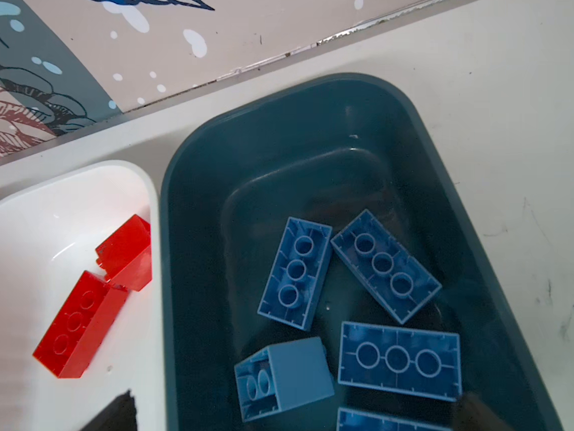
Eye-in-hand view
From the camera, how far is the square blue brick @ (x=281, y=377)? 18.4 centimeters
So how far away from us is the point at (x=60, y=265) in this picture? 29.4 centimeters
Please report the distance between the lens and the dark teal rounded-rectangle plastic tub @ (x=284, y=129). 24.4 centimeters
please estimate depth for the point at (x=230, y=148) 24.6 centimeters
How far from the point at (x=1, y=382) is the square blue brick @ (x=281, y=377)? 21.3 centimeters
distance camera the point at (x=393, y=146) 22.9 centimeters
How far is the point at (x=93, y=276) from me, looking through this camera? 25.7 centimeters
